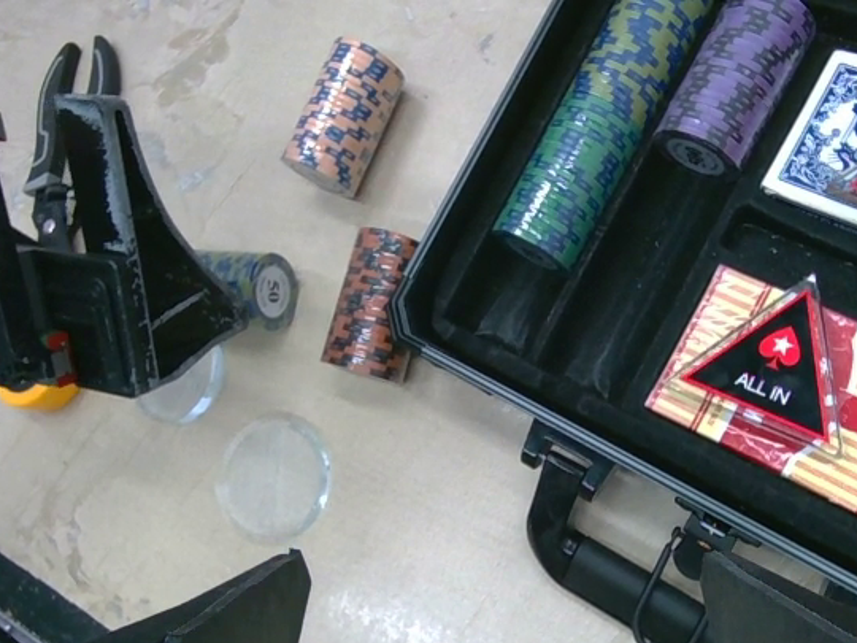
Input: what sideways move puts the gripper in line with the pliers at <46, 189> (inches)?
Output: Left by 11.3 in.
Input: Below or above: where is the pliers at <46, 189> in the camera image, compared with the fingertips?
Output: Above.
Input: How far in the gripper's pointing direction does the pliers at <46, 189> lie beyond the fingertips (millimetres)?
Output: Approximately 321 mm.
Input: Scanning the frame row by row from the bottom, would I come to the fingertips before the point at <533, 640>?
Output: No.
